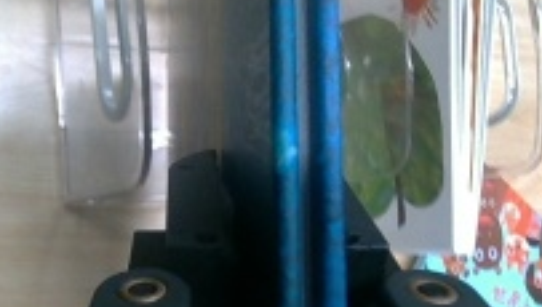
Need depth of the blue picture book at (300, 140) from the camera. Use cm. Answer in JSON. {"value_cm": 7.2}
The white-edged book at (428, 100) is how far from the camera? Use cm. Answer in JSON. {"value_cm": 32.9}
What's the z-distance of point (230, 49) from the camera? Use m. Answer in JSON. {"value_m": 0.100}
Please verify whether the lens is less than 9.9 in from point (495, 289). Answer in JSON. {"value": false}
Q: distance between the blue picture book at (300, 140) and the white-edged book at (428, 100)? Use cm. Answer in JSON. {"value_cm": 27.0}
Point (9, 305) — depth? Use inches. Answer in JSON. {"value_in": 12.4}
